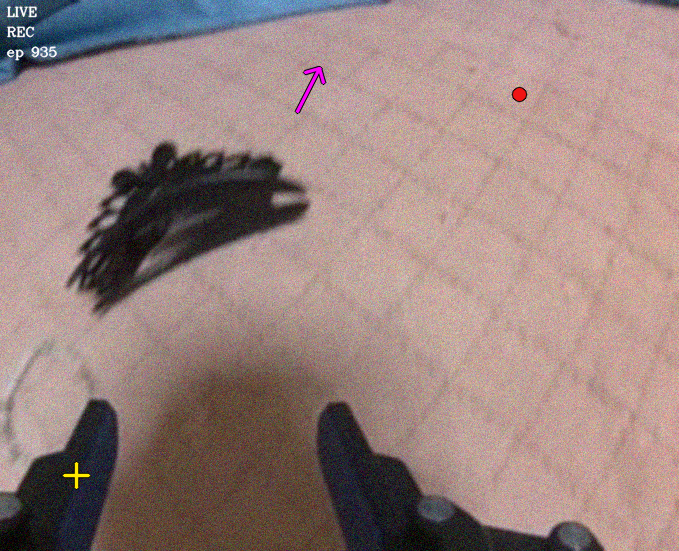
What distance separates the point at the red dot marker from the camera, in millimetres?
Approx. 248mm
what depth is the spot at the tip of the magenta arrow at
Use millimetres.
Approx. 284mm
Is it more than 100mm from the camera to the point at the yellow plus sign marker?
No
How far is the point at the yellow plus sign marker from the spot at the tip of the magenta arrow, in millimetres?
Approx. 267mm
